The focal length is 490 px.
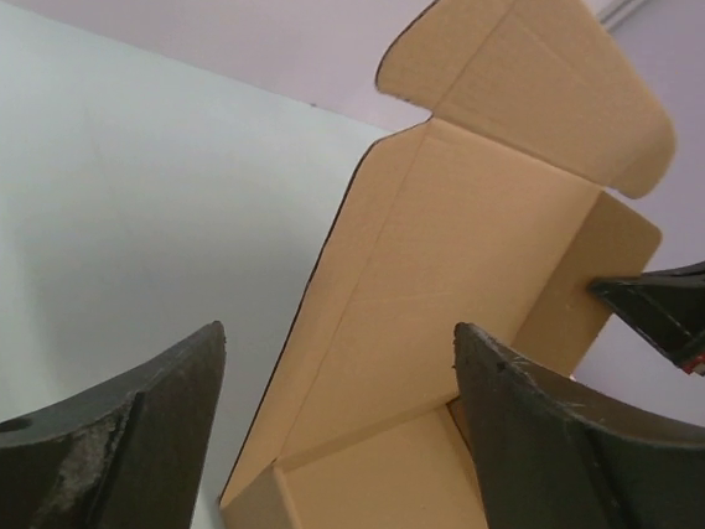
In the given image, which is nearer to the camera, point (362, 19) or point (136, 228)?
point (136, 228)

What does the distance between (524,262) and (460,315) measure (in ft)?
0.195

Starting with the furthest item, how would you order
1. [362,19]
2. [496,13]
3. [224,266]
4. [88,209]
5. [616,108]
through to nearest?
[362,19] → [224,266] → [88,209] → [616,108] → [496,13]

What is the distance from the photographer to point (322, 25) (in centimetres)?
55.9

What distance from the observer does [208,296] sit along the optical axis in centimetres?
34.9

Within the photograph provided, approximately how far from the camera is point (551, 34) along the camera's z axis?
0.187 meters

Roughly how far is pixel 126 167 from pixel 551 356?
36.5 centimetres

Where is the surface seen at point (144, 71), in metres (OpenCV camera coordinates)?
(-0.189, -0.175, 0.433)

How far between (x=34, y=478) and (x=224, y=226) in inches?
13.97

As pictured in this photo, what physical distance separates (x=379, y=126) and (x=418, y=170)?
0.631 metres

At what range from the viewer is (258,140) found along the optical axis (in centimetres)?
50.7

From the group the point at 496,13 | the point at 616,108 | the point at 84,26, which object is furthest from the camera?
the point at 84,26

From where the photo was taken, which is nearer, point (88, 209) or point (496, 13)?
point (496, 13)

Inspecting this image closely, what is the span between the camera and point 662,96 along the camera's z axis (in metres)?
0.785

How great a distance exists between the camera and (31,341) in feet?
0.810

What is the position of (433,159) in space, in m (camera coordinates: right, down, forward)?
(0.032, -0.042, 0.193)

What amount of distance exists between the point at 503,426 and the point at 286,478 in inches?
9.41

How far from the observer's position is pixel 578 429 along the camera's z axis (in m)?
0.072

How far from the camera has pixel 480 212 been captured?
0.805 feet

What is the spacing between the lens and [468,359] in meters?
0.132

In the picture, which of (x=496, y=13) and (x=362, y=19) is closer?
(x=496, y=13)

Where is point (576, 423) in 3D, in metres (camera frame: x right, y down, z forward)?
(0.034, 0.024, 0.073)

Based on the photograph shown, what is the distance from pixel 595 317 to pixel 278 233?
0.275 meters
